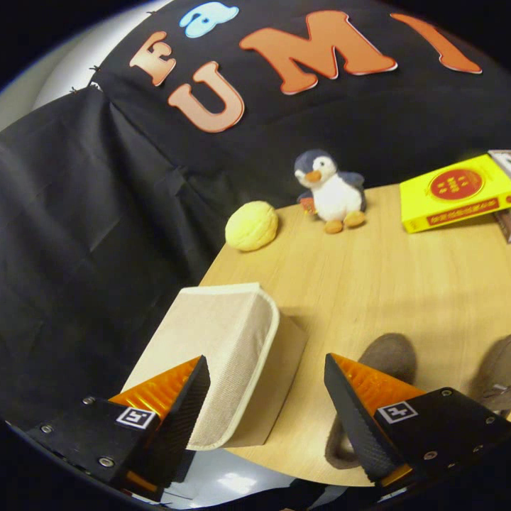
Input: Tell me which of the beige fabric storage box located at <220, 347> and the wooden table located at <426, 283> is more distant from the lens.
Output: The wooden table.
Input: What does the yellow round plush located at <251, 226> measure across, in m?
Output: Roughly 0.178 m.
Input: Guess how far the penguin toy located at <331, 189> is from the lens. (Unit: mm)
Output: Roughly 541 mm.
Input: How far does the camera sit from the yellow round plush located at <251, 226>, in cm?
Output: Roughly 66.6 cm.
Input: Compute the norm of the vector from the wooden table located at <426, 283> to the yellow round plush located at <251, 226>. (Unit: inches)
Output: Roughly 19.3 in.
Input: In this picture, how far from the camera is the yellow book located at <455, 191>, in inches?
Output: Roughly 12.8 in.
